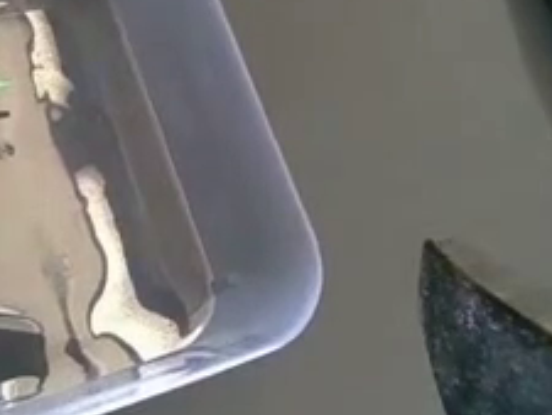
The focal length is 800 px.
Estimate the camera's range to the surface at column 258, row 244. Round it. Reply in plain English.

About 10 inches from the camera.

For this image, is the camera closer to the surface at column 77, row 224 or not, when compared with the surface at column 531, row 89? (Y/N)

Y

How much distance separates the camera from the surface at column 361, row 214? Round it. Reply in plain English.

It's 13 inches away.

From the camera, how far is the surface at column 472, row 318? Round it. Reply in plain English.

4 inches.

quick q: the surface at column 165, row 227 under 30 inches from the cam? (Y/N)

Y

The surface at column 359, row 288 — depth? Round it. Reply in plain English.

13 inches from the camera.

